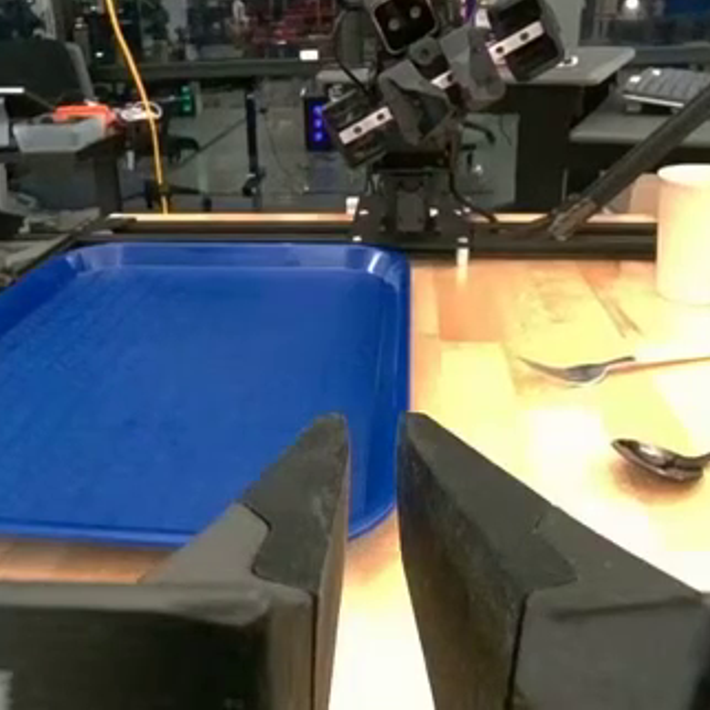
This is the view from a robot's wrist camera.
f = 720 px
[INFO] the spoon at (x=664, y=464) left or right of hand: Right
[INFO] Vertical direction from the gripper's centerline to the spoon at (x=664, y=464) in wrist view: Down
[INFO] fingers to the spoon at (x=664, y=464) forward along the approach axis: 24cm
